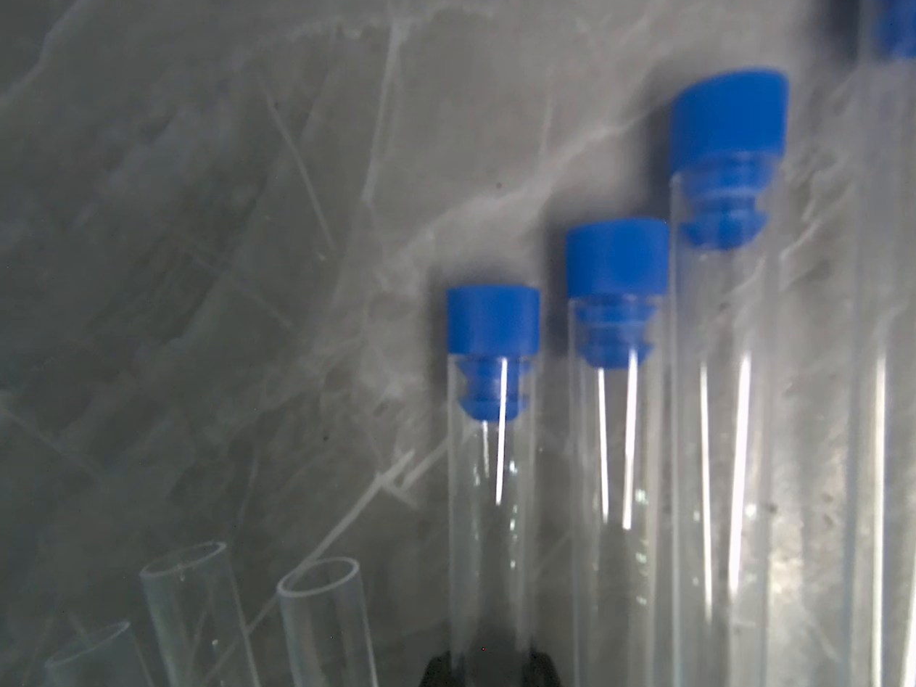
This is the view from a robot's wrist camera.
From the lens, the test tube located at 495,315 is about 8.0 centimetres away.
From the lens, the blue stopper located at 616,252 is about 7.5 centimetres away.
The straight-line distance between the blue stopper located at 616,252 and the test tube located at 495,315 is 2.1 centimetres.
The estimate for the length of the blue stopper located at 616,252 is 2.3 centimetres.
The blue stopper located at 616,252 measures 1.5 centimetres across.
